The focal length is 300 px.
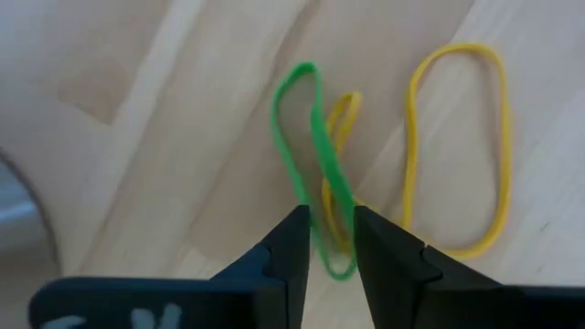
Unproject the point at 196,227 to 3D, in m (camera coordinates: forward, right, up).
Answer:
(0.116, -0.039, -0.023)

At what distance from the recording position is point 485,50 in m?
0.103

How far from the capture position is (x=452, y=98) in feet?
0.347

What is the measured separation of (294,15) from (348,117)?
0.041m

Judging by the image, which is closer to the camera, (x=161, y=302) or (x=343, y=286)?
(x=161, y=302)

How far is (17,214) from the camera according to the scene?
0.109m

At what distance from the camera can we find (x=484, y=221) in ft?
0.361

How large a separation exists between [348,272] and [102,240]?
99 mm

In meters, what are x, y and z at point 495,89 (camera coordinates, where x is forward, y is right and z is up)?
(0.105, 0.072, 0.028)

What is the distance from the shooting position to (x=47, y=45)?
0.111 meters

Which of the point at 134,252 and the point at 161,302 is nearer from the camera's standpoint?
the point at 161,302

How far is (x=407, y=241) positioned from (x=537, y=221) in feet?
0.230

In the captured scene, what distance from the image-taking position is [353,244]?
11.3cm

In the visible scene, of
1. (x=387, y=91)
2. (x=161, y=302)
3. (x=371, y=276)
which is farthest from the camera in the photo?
(x=387, y=91)

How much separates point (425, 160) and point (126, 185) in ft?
0.376

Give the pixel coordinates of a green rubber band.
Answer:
[321, 156]

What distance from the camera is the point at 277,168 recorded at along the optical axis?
0.112 meters

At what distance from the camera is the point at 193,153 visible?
0.113 meters
